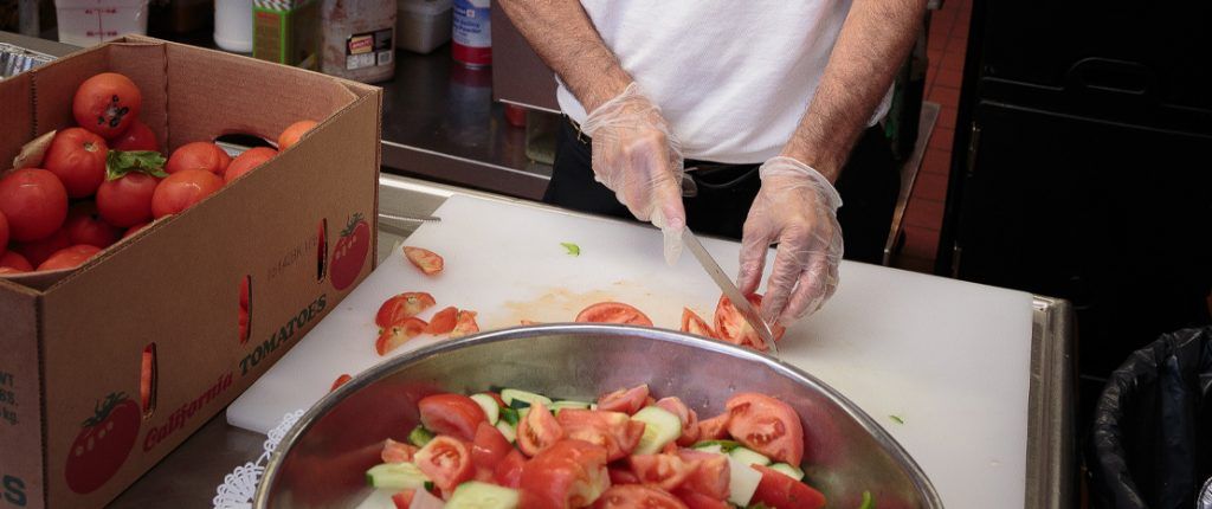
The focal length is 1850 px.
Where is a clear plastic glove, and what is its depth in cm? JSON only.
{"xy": [639, 162], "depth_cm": 184.0}
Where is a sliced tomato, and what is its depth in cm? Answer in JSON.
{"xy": [613, 314], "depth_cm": 179.5}
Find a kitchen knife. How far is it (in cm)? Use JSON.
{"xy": [730, 291], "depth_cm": 175.2}
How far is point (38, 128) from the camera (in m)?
1.676
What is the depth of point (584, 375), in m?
1.598
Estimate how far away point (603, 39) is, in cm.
201.9
